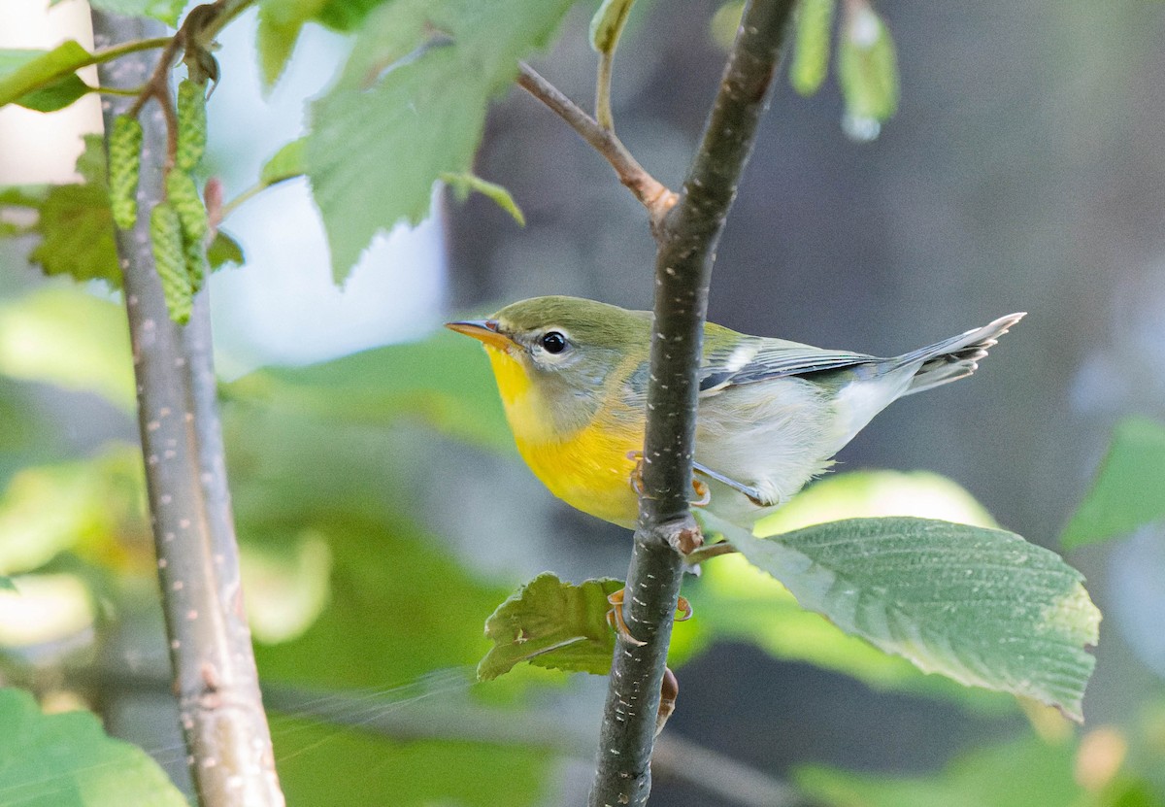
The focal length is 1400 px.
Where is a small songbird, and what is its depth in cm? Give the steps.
Location: (735, 414)
Edges: (502, 400), (968, 372)
Apparent span = √((968 − 502)² + (400 − 372)²) = 467 px
True span ≈ 8.6 cm
Distance = focal length × true span ÷ apparent span = 1400 × 8.6 ÷ 467 = 25.8 cm
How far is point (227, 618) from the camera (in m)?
0.20
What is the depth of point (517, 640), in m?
0.18
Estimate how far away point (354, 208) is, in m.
0.13
